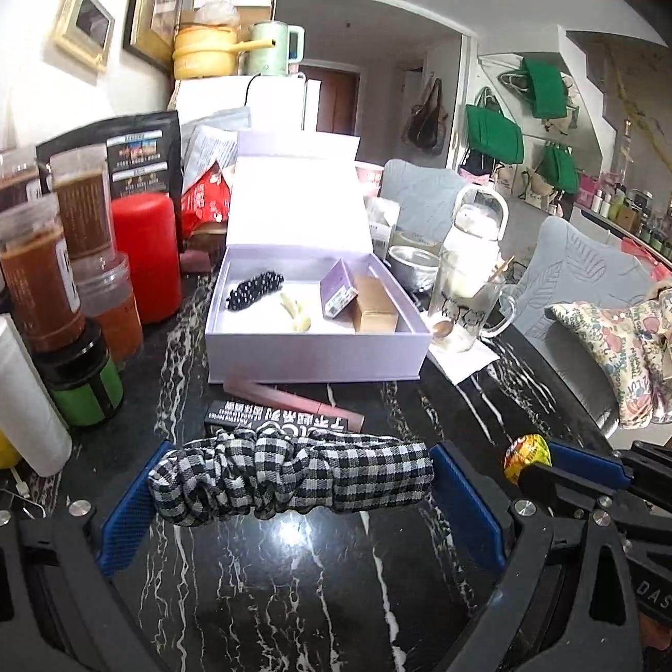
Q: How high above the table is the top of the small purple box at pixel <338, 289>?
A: Roughly 2 inches
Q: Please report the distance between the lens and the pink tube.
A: Roughly 11 inches
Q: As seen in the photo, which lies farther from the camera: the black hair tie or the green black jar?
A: The black hair tie
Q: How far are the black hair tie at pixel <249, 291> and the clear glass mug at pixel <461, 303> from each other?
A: Roughly 10 inches
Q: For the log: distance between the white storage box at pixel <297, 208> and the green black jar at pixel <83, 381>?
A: Roughly 16 inches
